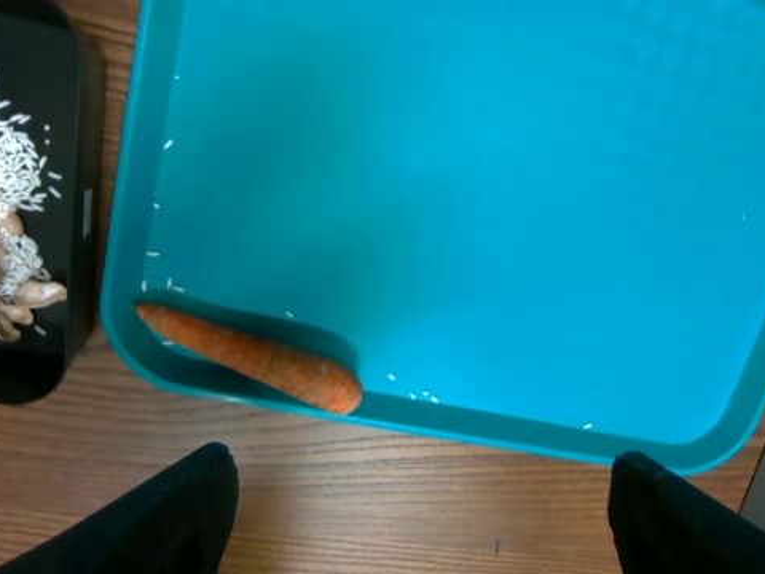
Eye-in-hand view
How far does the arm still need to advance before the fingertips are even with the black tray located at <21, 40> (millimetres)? 195 millimetres
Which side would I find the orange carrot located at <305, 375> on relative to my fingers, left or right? Left
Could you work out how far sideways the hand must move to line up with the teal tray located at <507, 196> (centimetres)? Right: 4.7 centimetres
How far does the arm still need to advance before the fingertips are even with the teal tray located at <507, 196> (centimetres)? 21.8 centimetres
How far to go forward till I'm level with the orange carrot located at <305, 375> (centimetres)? 15.6 centimetres
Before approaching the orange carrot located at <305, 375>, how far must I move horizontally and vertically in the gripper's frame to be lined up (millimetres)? Left: 64 millimetres, down: 91 millimetres
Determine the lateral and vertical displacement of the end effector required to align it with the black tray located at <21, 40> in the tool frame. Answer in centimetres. Left: 18.8 centimetres, up: 7.1 centimetres
